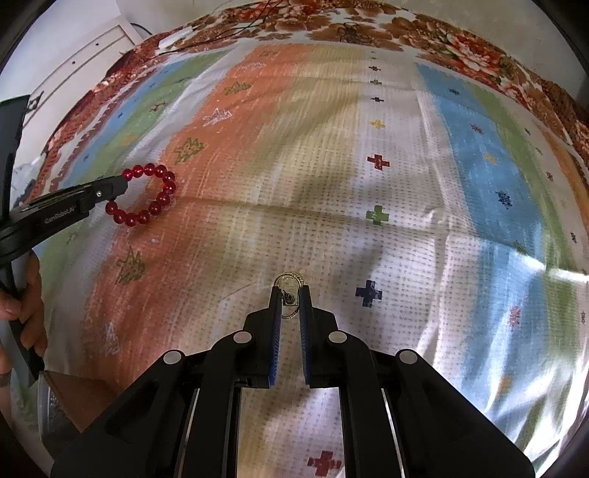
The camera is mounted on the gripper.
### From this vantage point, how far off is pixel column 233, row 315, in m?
0.137 m

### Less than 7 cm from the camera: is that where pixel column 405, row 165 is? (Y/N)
N

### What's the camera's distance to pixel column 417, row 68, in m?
0.278 m

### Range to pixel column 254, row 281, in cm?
14.5 cm

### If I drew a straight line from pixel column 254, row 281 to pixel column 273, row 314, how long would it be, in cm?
5.7 cm

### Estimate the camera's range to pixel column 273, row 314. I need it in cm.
9.1 cm

